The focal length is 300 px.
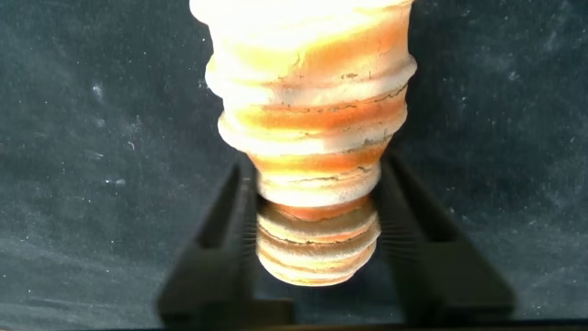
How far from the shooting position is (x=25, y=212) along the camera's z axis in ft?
0.561

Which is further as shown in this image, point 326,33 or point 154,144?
point 154,144

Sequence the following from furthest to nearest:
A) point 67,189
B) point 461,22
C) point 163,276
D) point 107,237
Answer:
1. point 163,276
2. point 107,237
3. point 67,189
4. point 461,22

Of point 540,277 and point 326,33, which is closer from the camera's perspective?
point 326,33

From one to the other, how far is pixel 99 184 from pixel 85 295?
0.130 m

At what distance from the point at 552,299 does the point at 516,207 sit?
0.340 ft

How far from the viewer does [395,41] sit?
7.8cm

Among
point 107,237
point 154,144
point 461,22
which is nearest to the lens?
point 461,22

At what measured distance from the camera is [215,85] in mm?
88

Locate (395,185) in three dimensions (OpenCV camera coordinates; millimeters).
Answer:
(34, 7, 95)

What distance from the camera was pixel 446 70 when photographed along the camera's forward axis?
0.358ft

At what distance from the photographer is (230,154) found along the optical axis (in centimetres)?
13.7

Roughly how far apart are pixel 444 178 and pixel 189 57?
0.404ft

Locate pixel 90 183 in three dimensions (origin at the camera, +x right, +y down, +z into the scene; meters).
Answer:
(-0.103, 0.010, 0.154)

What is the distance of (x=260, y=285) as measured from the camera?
7.69 inches

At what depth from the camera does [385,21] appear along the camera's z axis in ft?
0.238

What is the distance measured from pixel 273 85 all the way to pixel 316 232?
0.167 ft

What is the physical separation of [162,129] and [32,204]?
0.338 ft

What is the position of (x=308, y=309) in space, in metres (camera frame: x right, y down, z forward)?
(0.015, 0.105, 0.214)

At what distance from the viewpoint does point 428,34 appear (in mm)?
102

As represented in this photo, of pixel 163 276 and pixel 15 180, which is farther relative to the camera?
pixel 163 276

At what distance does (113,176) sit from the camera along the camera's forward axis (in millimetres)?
149

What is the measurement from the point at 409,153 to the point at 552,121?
0.184 feet
